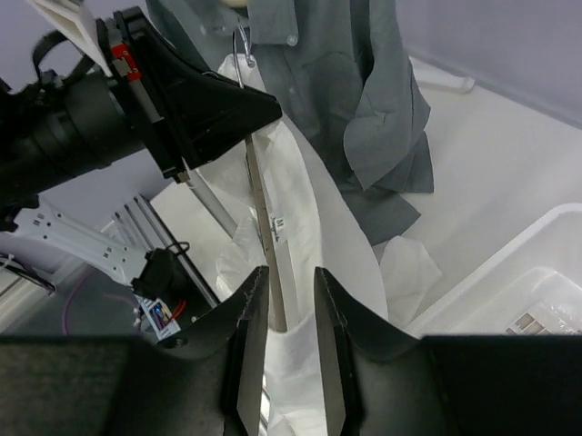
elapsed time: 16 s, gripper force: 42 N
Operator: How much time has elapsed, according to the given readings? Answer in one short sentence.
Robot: The elapsed time is 16 s.
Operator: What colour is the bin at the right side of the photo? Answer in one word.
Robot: White
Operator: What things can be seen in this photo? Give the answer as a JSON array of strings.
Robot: ["black robot gripper", "grey-green cloth", "white cloth", "white table", "white bin", "black gripper fingers at the bottom edge", "metal rails", "cables"]
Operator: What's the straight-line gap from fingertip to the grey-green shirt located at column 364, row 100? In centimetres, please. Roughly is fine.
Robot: 36 cm.
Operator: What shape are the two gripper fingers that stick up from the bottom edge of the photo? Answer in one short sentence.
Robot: They are narrow and taper towards their tips.
